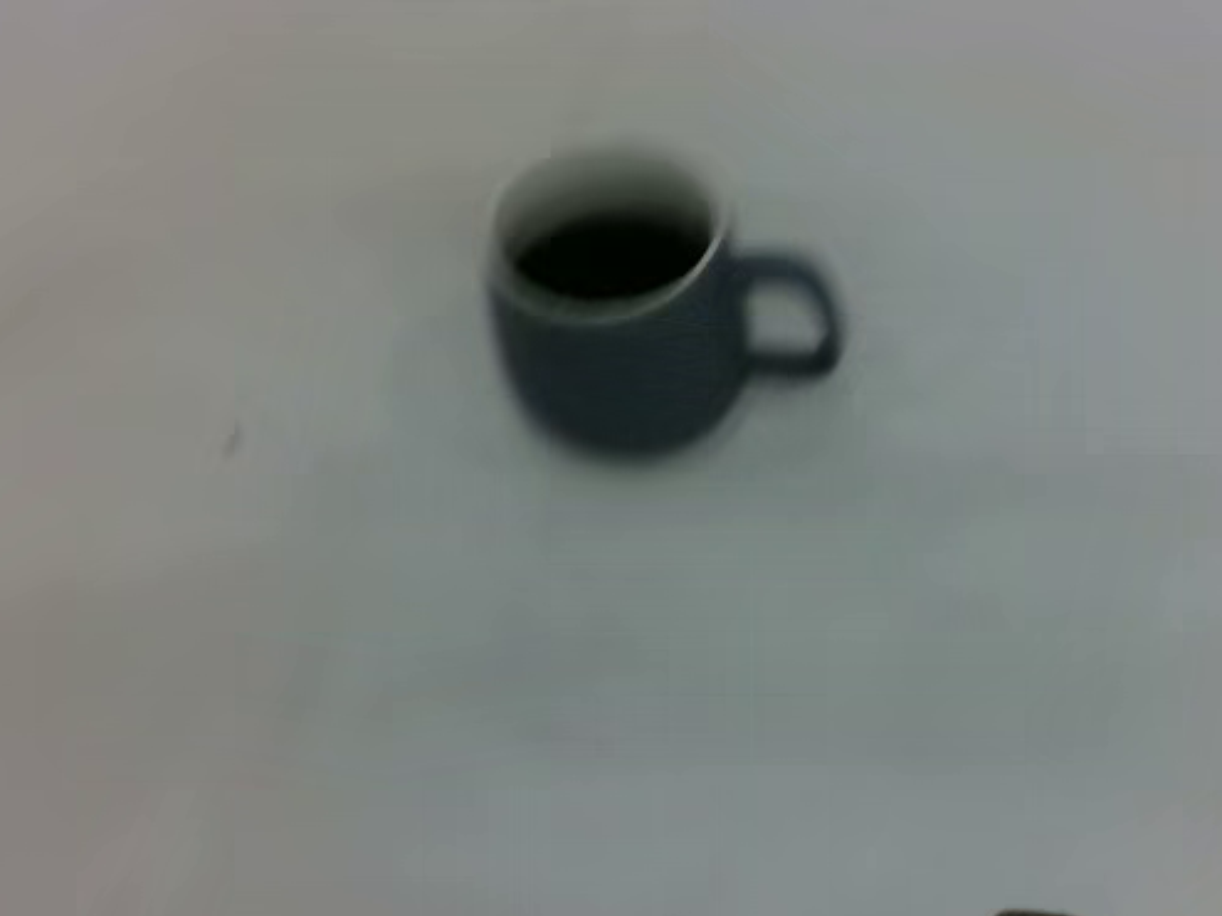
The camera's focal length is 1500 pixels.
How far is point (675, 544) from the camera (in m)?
0.554
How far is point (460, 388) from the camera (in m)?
0.591
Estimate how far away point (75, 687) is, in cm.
53.1
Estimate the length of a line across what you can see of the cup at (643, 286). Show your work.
Real span ≈ 10.8 cm
Endpoints: (578, 160), (715, 423)
Apparent span = √((715 − 578)² + (423 − 160)²) = 297 px
